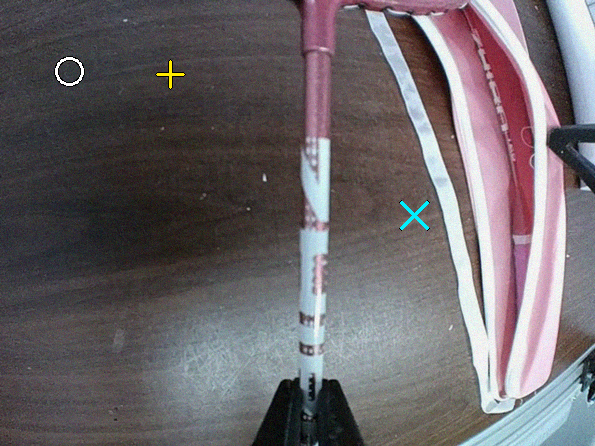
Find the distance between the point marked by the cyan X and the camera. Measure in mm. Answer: 224
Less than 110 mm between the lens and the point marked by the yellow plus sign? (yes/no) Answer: no
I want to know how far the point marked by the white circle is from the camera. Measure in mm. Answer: 148
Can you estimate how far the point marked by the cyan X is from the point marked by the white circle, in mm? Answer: 269
